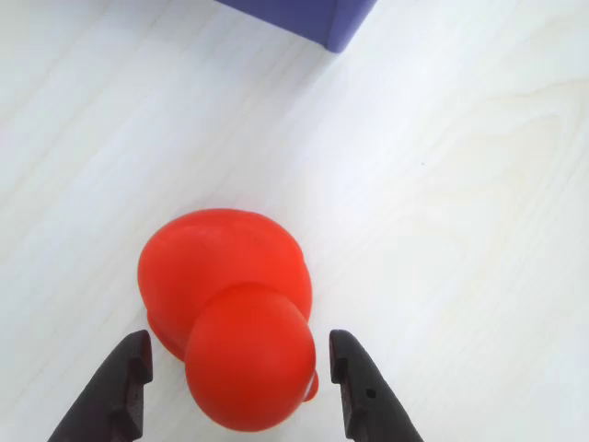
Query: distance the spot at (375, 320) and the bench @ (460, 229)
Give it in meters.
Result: 0.06 m
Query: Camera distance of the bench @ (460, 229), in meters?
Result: 0.14 m
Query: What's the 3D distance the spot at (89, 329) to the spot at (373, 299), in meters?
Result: 0.12 m
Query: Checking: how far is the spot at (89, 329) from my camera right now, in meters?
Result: 0.13 m
